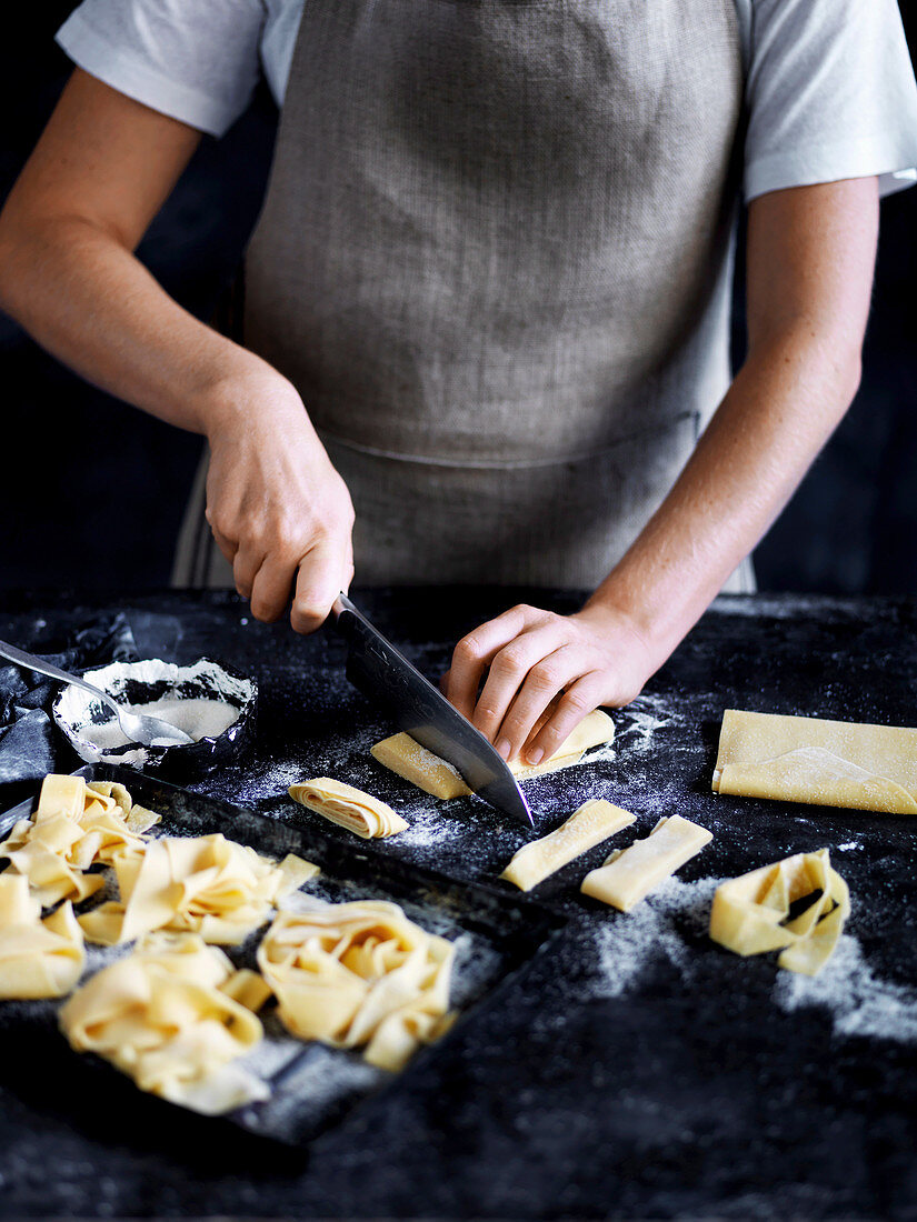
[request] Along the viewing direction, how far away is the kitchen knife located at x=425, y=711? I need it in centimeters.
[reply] ~90.3cm
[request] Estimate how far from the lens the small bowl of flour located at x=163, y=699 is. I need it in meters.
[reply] ~0.968m
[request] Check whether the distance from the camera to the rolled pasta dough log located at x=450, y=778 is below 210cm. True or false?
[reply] true
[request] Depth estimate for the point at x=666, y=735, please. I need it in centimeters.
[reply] ~96.7cm
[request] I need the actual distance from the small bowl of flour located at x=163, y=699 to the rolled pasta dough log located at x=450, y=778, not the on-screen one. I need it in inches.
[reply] ~7.7in
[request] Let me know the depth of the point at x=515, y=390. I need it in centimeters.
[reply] ~116.6cm
